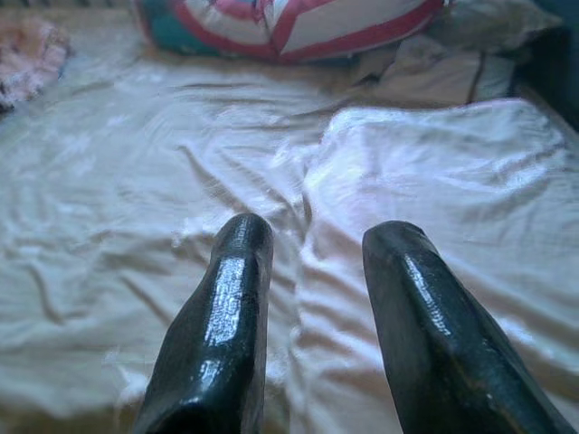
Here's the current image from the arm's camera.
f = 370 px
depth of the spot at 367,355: 29 centimeters
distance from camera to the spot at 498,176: 44 centimeters
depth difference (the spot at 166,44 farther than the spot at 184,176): 35 centimeters
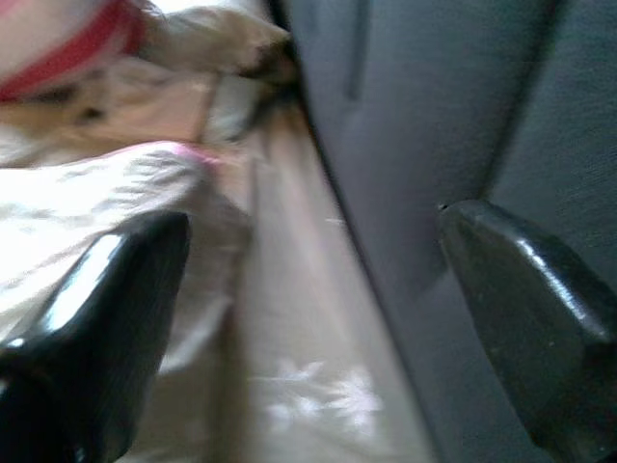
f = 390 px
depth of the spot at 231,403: 33 centimeters
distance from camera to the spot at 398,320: 38 centimeters
